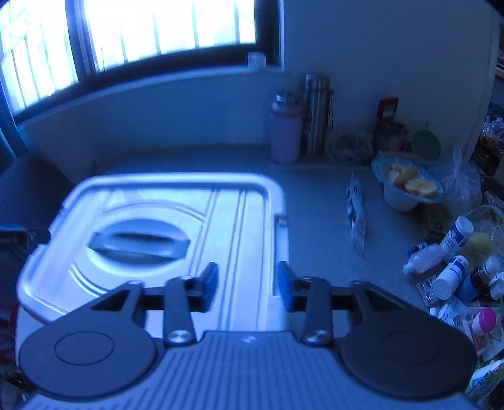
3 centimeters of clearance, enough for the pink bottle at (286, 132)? No.
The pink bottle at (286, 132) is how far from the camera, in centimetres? The pink bottle at (286, 132) sits about 56.9 centimeters away.
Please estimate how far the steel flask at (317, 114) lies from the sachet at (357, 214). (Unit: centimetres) Somewhere around 29.8 centimeters.
